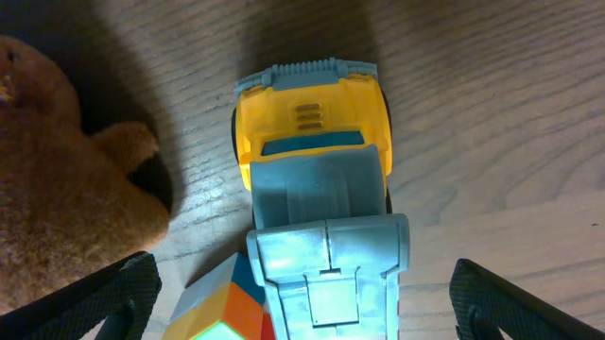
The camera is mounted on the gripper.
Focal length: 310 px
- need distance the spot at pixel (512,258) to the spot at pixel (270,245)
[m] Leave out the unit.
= 0.167
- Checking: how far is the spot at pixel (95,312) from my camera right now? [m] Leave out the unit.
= 0.071
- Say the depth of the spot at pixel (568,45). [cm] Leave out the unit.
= 13.6
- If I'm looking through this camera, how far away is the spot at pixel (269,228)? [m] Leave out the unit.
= 0.090
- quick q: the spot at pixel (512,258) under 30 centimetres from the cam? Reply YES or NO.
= YES.
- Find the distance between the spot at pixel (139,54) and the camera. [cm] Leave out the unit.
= 13.7
